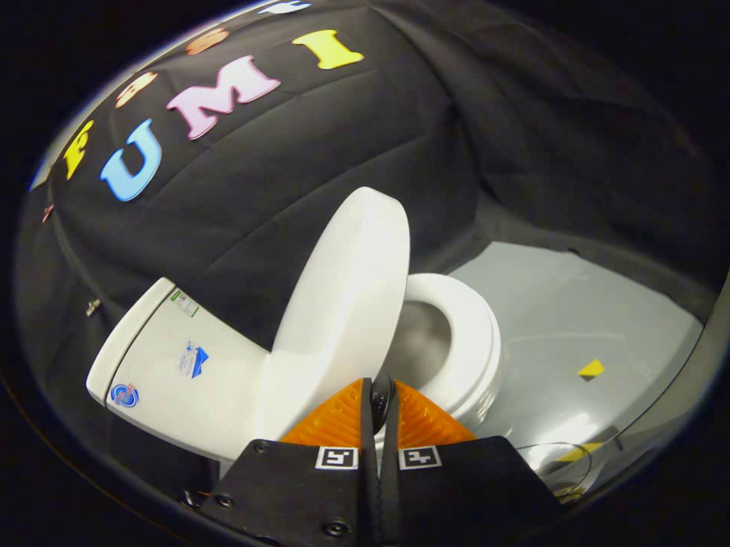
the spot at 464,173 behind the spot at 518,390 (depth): 43.6 cm
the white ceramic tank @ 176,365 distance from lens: 28.2 cm
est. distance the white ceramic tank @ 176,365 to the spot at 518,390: 61.7 cm
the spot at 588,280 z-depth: 44.3 cm
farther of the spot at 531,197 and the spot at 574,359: the spot at 531,197
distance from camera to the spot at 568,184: 51.2 cm
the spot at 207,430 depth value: 23.3 cm
